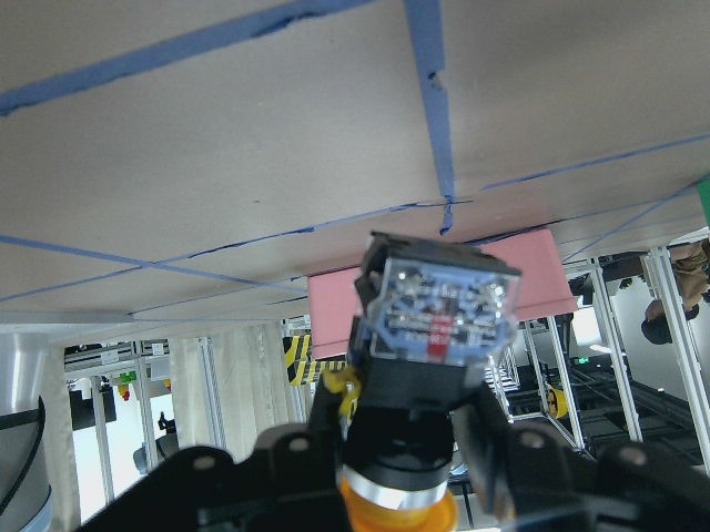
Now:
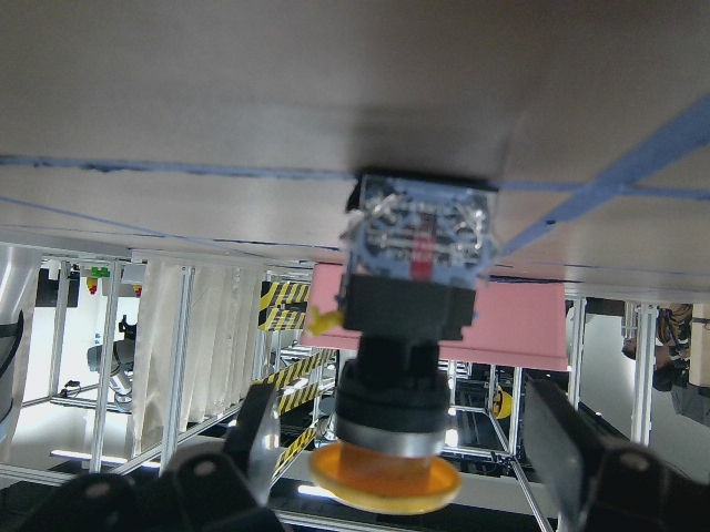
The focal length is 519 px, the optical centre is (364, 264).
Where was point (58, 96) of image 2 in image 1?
out of view
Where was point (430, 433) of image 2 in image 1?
moved
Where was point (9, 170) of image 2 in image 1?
out of view
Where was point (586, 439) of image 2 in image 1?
on the gripper
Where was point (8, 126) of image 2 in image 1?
out of view
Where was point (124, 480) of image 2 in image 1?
on the gripper
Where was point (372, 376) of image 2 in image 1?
moved
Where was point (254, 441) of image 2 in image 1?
on the gripper
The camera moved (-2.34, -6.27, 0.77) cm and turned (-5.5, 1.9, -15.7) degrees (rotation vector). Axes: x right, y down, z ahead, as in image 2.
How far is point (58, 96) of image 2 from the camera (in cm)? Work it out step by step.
Same point in image 1: out of view, so can't triangulate
Estimated depth ≈ 8.8 cm
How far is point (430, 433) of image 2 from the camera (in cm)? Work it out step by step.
Same point in image 1: it moved, so can't triangulate
Estimated depth ≈ 12.7 cm
